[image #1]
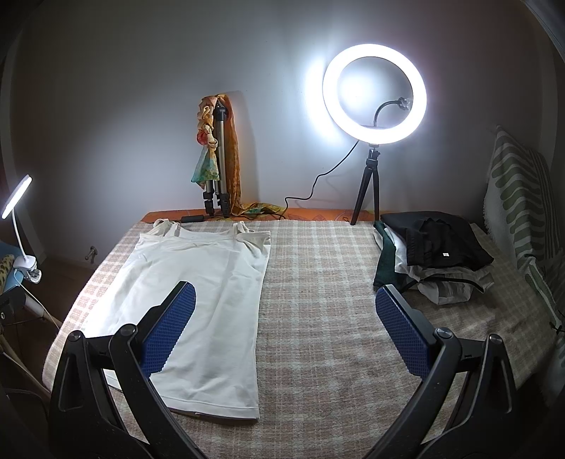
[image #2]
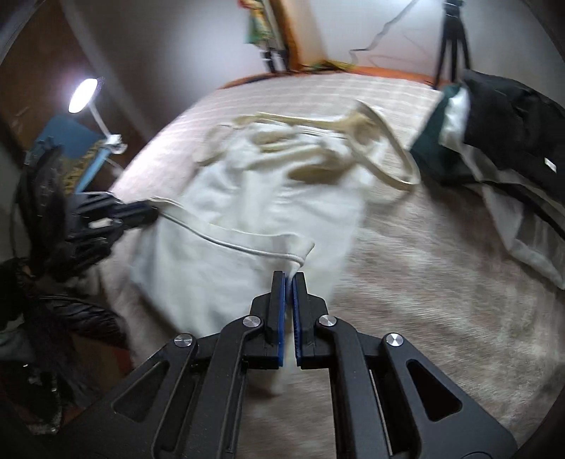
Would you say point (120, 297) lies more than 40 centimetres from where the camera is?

Nope.

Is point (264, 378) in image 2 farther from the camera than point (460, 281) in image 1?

Nope.

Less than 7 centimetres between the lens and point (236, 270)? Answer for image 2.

Nope.

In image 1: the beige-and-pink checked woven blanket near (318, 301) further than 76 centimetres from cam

Nope.

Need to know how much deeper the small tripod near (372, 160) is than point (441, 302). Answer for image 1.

Roughly 20.7 centimetres.

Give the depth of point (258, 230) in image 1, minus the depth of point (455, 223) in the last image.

40.0 centimetres.

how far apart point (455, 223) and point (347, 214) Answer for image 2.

Roughly 9.9 centimetres.

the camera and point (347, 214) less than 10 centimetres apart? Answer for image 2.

Nope.

